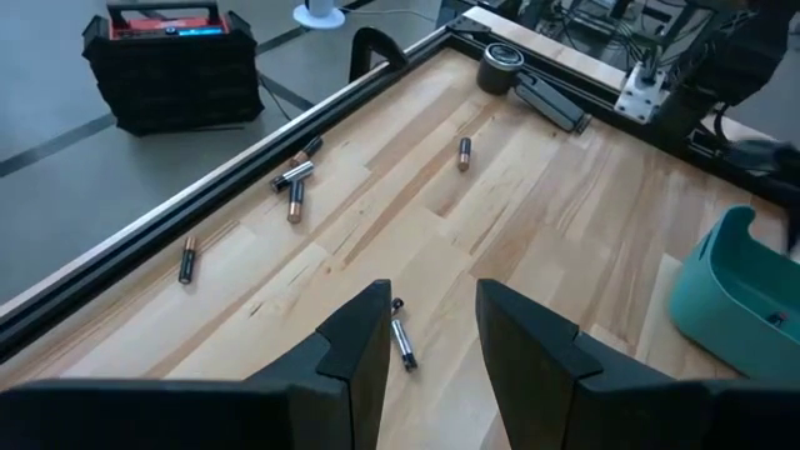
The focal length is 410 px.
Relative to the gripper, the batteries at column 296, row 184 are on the left.
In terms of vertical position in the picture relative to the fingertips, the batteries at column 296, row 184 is further up.
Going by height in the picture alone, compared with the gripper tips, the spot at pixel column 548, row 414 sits lower.
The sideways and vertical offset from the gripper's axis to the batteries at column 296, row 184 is 4.8 in to the left and 1.8 in down.
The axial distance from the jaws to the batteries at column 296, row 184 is 12.6 in.
